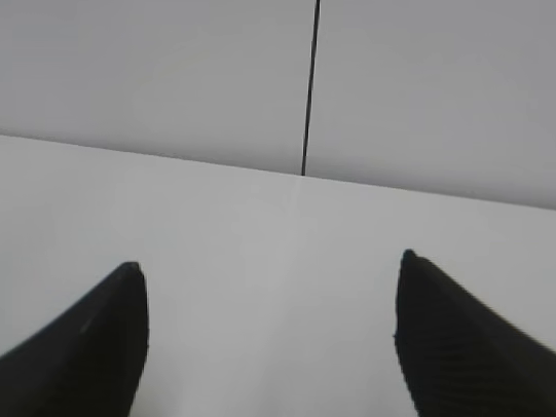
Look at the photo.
**Question:** Between the surface at (236, 291) and the surface at (417, 1), what's the distance, in inches? Number only.
**Answer:** 11.7

**Question:** Between the surface at (276, 376) and the surface at (20, 72), what's the distance, in inches? Number only.
**Answer:** 17.1

**Question:** Between the surface at (184, 103) and the surface at (161, 293), what's the distance, in inches? Number only.
**Answer:** 8.9

**Question:** What's the camera depth reading for the surface at (417, 1), in inches? Number only.
**Answer:** 17.4

**Question:** Find the distance between the surface at (20, 72) and the camera. Measure in inches. Number only.
**Answer:** 21.6

**Question:** What depth does the camera see the surface at (236, 291) at, in inches? Number only.
**Answer:** 16.2

**Question:** When you look at this photo, can you tell me which of the two, the surface at (184, 103) or the surface at (276, 376), is positioned farther away from the camera that took it?
**Answer:** surface at (184, 103)

**Question:** Tell me the distance between the camera and the surface at (147, 218). Measure in inches. Number only.
**Answer:** 19.0

